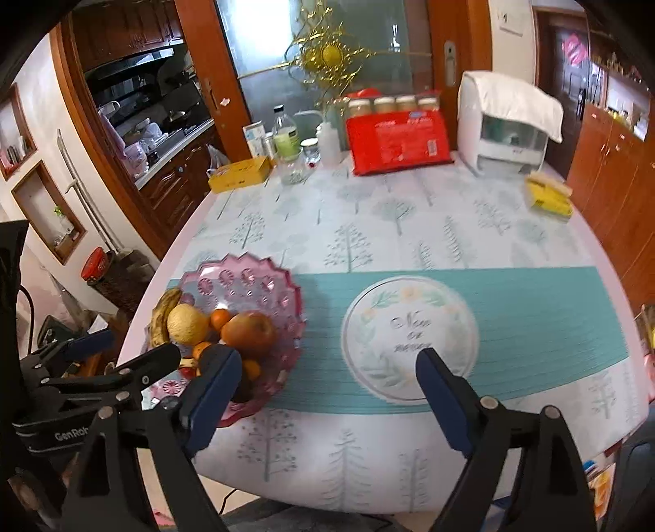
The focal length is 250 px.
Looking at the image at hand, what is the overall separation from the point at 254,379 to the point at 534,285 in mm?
489

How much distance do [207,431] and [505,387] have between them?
35.7 centimetres

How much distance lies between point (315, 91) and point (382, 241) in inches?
22.48

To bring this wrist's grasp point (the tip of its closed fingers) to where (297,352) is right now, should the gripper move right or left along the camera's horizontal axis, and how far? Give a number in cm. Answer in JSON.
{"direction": "left", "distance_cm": 3.7}

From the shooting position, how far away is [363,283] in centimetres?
40.8

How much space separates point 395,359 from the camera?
0.322 m

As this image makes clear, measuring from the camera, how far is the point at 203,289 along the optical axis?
400 millimetres

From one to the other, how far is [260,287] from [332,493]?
0.319 m

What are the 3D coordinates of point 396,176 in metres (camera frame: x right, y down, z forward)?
(0.179, -0.275, 0.598)

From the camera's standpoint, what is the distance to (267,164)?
704 millimetres

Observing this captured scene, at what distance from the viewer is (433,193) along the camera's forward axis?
0.533 metres

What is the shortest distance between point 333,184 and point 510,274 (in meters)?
0.465

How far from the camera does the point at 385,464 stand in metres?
0.238

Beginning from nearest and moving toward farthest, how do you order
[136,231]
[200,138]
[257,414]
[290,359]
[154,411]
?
[154,411], [290,359], [257,414], [136,231], [200,138]

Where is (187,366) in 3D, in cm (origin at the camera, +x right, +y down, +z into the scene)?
(-19.8, 11.8, 29.7)

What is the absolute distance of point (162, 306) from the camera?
334 mm

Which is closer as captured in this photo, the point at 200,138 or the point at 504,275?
the point at 504,275

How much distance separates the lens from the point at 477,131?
462 millimetres

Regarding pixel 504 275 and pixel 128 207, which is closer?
pixel 504 275

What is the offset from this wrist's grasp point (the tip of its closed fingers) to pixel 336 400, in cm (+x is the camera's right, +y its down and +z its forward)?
(0.9, 11.8, 17.1)

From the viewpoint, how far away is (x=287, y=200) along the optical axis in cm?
59.9

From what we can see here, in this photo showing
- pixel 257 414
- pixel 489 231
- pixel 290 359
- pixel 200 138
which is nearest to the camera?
pixel 290 359

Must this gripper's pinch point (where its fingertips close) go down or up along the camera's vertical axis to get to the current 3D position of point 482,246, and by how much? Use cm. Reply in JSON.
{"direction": "up", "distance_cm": 10.5}

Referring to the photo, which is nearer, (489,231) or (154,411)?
(154,411)

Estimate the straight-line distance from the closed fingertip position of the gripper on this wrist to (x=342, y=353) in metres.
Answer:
0.221

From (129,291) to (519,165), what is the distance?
1.867 meters

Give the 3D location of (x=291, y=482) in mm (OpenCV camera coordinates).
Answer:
(-46, 251, 237)
